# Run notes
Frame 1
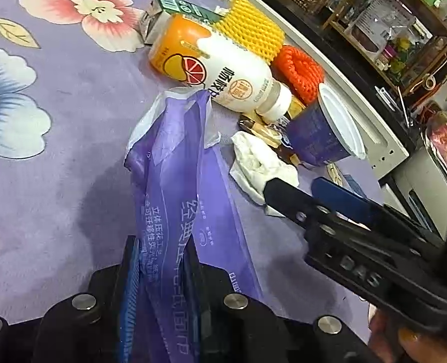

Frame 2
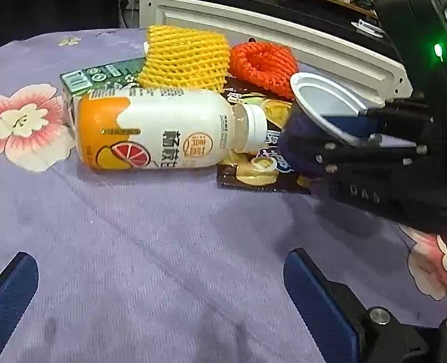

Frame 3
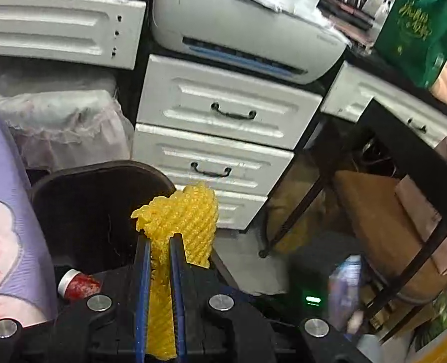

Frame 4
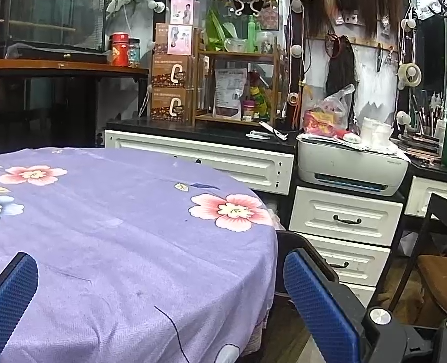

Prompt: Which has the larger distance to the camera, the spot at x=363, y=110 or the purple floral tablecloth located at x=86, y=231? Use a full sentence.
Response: Between the spot at x=363, y=110 and the purple floral tablecloth located at x=86, y=231, the one lying at greater depth is the spot at x=363, y=110.

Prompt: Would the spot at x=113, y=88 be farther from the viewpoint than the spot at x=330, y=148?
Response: Yes

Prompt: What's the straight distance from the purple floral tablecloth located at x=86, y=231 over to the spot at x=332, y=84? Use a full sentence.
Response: The distance of the purple floral tablecloth located at x=86, y=231 from the spot at x=332, y=84 is about 1248 millimetres.

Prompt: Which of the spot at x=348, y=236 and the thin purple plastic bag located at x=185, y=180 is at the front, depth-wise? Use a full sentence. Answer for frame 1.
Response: Between the spot at x=348, y=236 and the thin purple plastic bag located at x=185, y=180, the one that comes first in depth is the thin purple plastic bag located at x=185, y=180.

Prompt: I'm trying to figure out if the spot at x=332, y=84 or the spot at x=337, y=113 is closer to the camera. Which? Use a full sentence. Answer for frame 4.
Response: Of the spot at x=332, y=84 and the spot at x=337, y=113, the lower depth value goes to the spot at x=337, y=113.

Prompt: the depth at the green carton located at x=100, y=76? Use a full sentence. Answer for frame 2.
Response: The scene depth at the green carton located at x=100, y=76 is 236 millimetres.

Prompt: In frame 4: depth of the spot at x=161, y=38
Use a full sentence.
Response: The estimated depth of the spot at x=161, y=38 from the camera is 1329 millimetres.

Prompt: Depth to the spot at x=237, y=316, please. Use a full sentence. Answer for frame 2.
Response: The picture puts the spot at x=237, y=316 at a depth of 165 millimetres.

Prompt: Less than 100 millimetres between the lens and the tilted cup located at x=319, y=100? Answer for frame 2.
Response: No

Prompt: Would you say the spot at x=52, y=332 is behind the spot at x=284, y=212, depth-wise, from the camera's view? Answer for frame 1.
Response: No

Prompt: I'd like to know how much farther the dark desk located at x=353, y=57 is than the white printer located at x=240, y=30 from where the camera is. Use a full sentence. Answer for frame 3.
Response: The depth of the dark desk located at x=353, y=57 minus the depth of the white printer located at x=240, y=30 comes out to 126 millimetres.

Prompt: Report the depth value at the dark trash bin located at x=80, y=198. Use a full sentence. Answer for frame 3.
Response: The dark trash bin located at x=80, y=198 appears at a camera distance of 425 millimetres.

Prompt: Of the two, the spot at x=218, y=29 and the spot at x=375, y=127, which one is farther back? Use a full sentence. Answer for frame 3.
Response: Looking at the spot at x=218, y=29 and the spot at x=375, y=127, the one further back is the spot at x=375, y=127.

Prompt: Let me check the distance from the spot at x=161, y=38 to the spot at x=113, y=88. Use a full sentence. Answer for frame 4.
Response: From the spot at x=161, y=38 to the spot at x=113, y=88 it is 509 millimetres.

